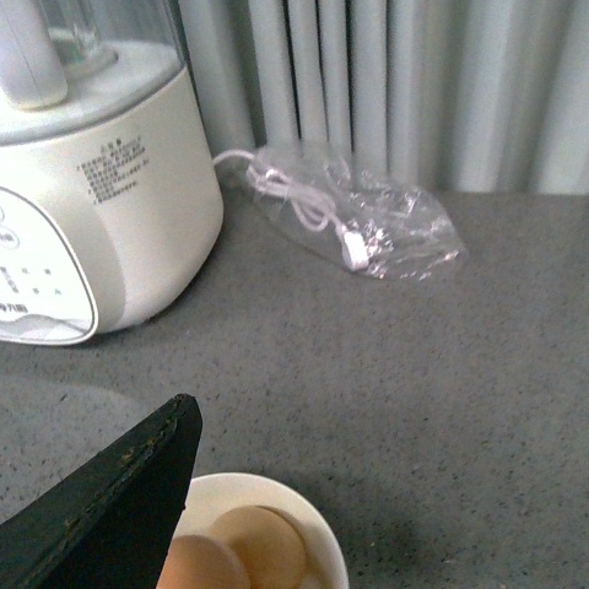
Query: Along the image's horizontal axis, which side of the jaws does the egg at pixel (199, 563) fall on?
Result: left
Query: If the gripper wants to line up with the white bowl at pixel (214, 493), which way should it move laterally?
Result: left
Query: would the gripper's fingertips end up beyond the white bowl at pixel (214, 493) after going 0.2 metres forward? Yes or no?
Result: Yes
